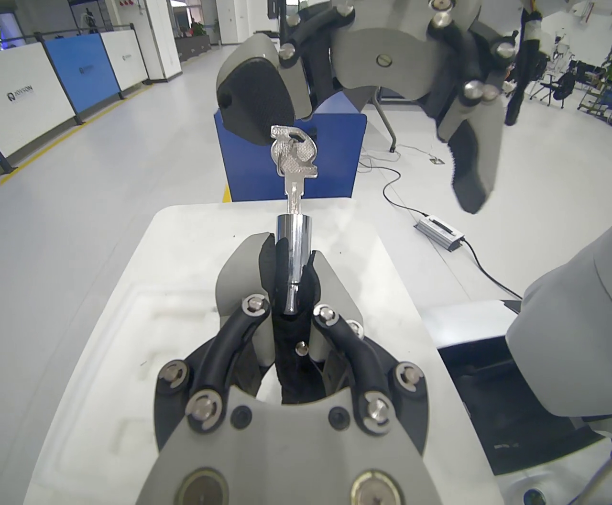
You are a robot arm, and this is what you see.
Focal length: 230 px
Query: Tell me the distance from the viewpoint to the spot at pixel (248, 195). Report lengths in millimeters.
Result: Estimated at 741 mm.
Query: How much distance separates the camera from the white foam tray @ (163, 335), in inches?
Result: Roughly 14.3 in from the viewpoint.
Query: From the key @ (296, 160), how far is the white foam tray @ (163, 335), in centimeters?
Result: approx 36.6 cm
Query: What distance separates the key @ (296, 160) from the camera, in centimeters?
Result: 12.6 cm.
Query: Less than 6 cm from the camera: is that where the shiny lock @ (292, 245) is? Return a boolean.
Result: false
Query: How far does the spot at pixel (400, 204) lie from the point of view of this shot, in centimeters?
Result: That's 174.2 cm.
